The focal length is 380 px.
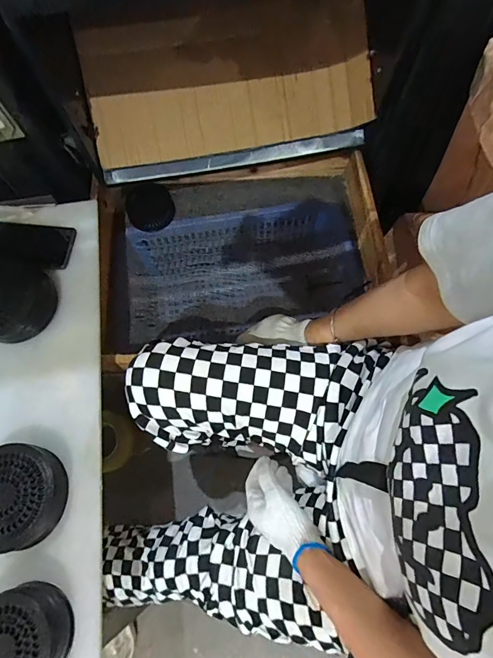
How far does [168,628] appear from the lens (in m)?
0.780

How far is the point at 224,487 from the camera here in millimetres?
853

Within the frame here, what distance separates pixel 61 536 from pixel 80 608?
0.084 meters

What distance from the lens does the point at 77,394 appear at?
0.536m

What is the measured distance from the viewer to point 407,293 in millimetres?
445

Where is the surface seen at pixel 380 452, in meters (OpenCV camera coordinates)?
(0.130, 0.120, 0.383)

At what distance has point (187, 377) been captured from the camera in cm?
48.4

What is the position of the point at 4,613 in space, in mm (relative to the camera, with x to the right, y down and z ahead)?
(-264, 309, 412)

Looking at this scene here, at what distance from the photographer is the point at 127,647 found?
0.744 m

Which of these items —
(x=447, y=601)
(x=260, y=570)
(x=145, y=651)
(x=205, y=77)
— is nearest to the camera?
(x=447, y=601)

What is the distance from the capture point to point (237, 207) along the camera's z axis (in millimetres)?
838

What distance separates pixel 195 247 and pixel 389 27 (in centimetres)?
51.9

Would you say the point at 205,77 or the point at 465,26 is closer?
the point at 465,26

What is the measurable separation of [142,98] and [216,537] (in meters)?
0.733

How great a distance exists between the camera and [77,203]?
626mm

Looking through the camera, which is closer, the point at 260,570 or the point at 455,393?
the point at 455,393

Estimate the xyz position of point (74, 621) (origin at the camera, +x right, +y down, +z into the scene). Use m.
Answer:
(-0.205, 0.346, 0.453)

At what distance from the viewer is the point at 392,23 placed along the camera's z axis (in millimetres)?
566

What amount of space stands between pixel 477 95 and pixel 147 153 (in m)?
0.510

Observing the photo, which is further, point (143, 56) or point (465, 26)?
point (143, 56)

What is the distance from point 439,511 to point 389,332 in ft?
0.907

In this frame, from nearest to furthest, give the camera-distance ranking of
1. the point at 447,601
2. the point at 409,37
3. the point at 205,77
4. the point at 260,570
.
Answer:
1. the point at 447,601
2. the point at 260,570
3. the point at 409,37
4. the point at 205,77

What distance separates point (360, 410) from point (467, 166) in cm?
43.7
